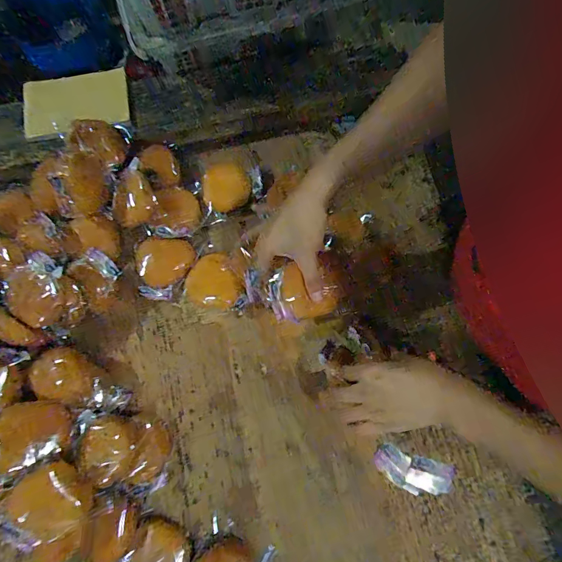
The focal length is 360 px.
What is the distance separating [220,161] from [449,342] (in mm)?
445

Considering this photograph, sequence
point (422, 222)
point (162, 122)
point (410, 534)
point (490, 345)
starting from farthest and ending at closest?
point (162, 122) > point (410, 534) > point (422, 222) > point (490, 345)

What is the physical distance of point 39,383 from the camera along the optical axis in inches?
19.52

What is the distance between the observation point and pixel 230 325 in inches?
22.21

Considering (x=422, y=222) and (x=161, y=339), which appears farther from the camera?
(x=161, y=339)

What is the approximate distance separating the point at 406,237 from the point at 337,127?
0.29m

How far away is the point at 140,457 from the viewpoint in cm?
49.7

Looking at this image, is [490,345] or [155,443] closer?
[490,345]

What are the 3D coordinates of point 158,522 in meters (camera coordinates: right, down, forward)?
(-0.165, 0.327, 0.490)

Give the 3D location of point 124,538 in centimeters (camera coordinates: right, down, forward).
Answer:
(-20.8, 34.2, 48.1)

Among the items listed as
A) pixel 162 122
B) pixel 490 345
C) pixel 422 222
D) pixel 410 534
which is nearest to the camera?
pixel 490 345

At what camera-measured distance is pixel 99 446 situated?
0.49m

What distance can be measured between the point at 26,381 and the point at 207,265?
29.1 cm

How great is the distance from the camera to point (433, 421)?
1.252ft

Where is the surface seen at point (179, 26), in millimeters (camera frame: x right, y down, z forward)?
(-135, -338, 487)

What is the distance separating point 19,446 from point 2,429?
1.25 inches

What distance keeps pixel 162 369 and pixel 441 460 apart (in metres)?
0.42

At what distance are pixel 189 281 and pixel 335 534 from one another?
41.5 cm

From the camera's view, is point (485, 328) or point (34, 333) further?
point (34, 333)

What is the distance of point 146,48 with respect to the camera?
0.51 m

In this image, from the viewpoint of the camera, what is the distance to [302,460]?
518 mm

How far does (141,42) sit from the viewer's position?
0.50 metres

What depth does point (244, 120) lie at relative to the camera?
24.19 inches
